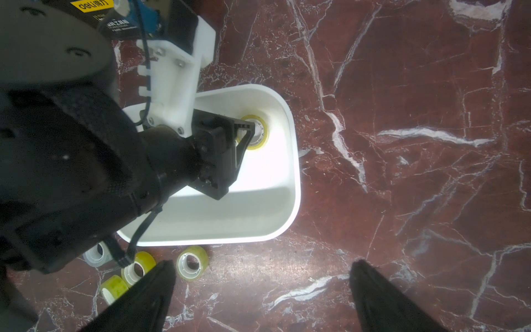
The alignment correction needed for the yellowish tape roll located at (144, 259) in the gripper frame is 18 centimeters to the left and 17 centimeters down.
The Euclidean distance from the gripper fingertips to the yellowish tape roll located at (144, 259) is 29 centimeters.
